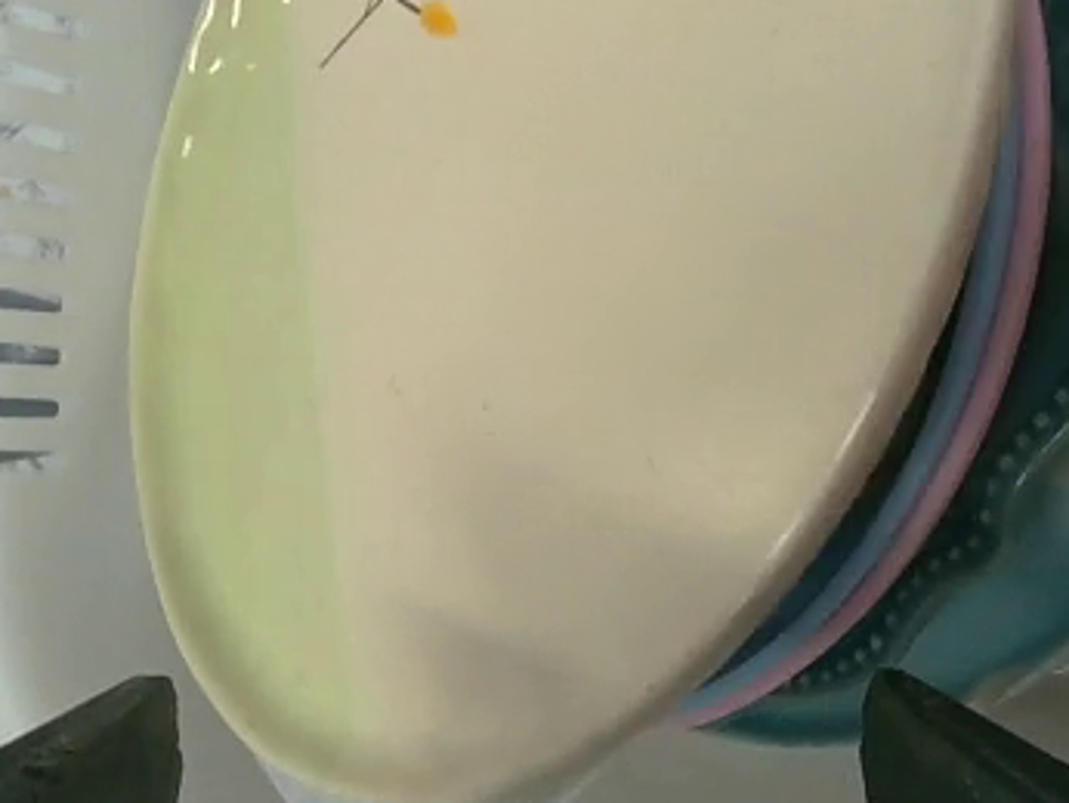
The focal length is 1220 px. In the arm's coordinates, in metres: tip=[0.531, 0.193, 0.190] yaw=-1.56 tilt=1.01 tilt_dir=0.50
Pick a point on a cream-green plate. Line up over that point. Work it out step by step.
Cream-green plate: pixel (576, 165)
Spot straight below the gripper: (578, 691)
Error right in the image ≈ -0.007 m
Error up in the image ≈ 0.072 m
Image right, in the arm's axes = (cos(yaw), sin(yaw)) = (cos(-1.56), sin(-1.56)) = (0.011, -1.000)
Image up, in the arm's axes = (-sin(yaw), cos(yaw)) = (1.000, 0.011)
Move = error right * image right + error up * image up = -0.007 * (0.011, -1.000) + 0.072 * (1.000, 0.011) = (0.072, 0.008) m
Goal = tip + move = (0.531, 0.193) + (0.072, 0.008) = (0.603, 0.201) m
Distance to move = sqrt(0.072^2 + 0.008^2) = 0.072 m
Lined up to begin with (within 0.02 m)? 0.072 >= 0.02, so no
